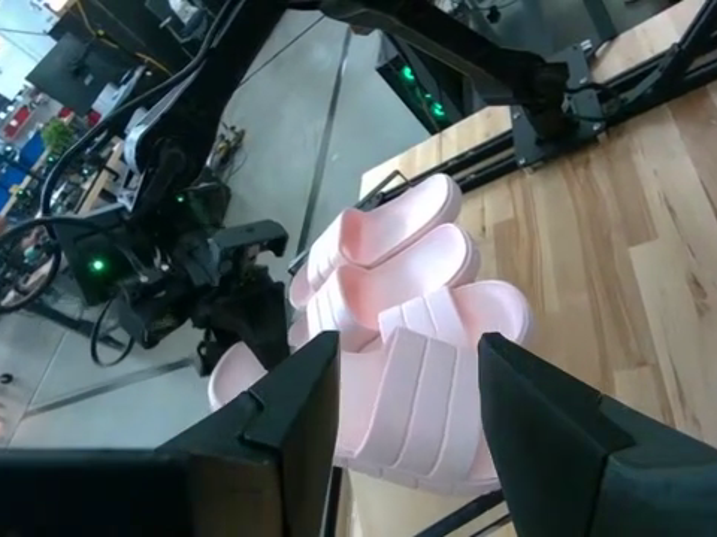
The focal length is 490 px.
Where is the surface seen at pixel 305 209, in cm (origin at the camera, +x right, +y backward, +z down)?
(-34.0, -315.5, -38.2)

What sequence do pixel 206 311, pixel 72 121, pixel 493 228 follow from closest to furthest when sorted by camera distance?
1. pixel 206 311
2. pixel 493 228
3. pixel 72 121

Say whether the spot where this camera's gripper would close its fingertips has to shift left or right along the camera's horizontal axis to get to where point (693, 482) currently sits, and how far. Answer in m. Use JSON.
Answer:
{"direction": "right", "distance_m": 0.016}

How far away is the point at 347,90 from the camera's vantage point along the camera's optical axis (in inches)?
147.34

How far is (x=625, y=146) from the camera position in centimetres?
63.1

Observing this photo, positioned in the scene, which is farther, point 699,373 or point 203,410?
point 203,410

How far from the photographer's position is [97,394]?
376.3 centimetres

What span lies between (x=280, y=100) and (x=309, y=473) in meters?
4.989

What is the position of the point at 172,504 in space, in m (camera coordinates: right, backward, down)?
(-0.014, -0.037, 0.018)

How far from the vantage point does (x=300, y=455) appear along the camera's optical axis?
0.071m

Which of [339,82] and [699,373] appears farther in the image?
[339,82]

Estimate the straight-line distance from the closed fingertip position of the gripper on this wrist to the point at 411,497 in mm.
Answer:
532

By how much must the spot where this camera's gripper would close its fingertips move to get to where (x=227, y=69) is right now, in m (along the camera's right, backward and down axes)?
(-0.116, -0.276, -0.177)

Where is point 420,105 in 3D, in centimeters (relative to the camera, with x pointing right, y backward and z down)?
(28.7, -221.7, -75.1)

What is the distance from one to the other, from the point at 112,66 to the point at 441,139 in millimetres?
4187

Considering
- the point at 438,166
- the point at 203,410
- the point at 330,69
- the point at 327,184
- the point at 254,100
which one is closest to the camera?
the point at 438,166

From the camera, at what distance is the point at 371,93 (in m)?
3.426

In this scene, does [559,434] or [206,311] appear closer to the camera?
[559,434]

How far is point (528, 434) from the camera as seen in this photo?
75mm

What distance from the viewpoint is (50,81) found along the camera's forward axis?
3.666 meters

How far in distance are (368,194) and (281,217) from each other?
2.429 m

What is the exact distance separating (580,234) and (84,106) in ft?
13.807

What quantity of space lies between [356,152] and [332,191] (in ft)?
1.027

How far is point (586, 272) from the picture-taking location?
0.574 m

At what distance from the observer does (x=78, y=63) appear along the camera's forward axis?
388.9cm

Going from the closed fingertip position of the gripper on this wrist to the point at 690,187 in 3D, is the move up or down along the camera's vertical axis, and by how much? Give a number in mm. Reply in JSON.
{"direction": "up", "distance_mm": 113}

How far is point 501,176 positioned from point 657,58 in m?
0.260
